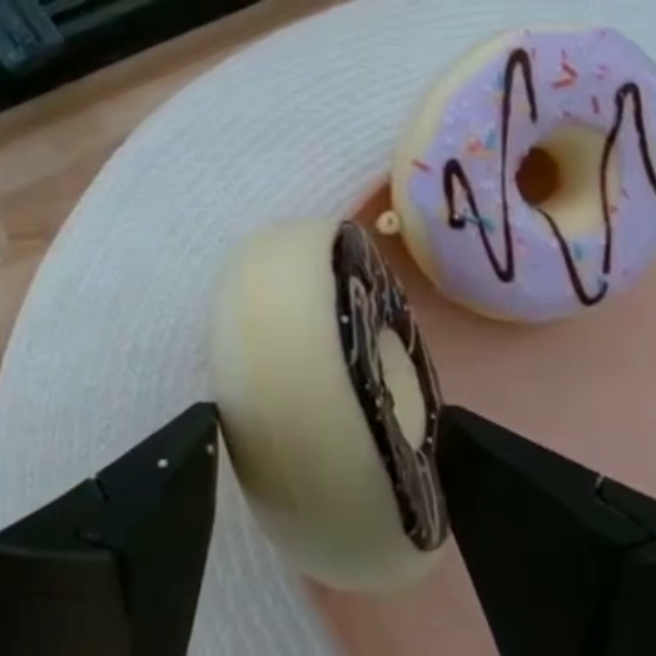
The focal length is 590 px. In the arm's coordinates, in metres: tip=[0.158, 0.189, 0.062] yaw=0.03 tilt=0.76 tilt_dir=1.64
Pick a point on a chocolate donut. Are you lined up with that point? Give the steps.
Chocolate donut: pixel (363, 420)
Going straight down, the gripper lands at: (331, 437)
Offset right in the picture ~ 0.004 m
Offset up in the picture ~ -0.001 m
Picture right, in the arm's axes = (cos(yaw), sin(yaw)) = (cos(0.03), sin(0.03)) = (1.000, 0.030)
Picture up, in the arm's axes = (-sin(yaw), cos(yaw)) = (-0.030, 1.000)
Move = offset right * picture right + offset up * picture up = 0.004 * (1.000, 0.030) + (-0.001) * (-0.030, 1.000) = (0.004, -0.001) m
New position = tip + move = (0.158, 0.189) + (0.004, -0.001) = (0.162, 0.188) m
Length of the move = sqrt(0.004**2 + (-0.001)**2) = 0.004 m
Lined up (within 0.02 m)? 0.004 < 0.02, so yes
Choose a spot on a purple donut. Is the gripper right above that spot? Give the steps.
Purple donut: pixel (545, 166)
Going straight down, the gripper lands at: (331, 437)
Offset right in the picture ~ 0.064 m
Offset up in the picture ~ 0.082 m
Picture right, in the arm's axes = (cos(yaw), sin(yaw)) = (cos(0.03), sin(0.03)) = (1.000, 0.030)
Picture up, in the arm's axes = (-sin(yaw), cos(yaw)) = (-0.030, 1.000)
Move = offset right * picture right + offset up * picture up = 0.064 * (1.000, 0.030) + 0.082 * (-0.030, 1.000) = (0.062, 0.084) m
New position = tip + move = (0.158, 0.189) + (0.062, 0.084) = (0.220, 0.273) m
Length of the move = sqrt(0.062**2 + 0.084**2) = 0.104 m
Lined up (within 0.02 m)? 0.104 >= 0.02, so no
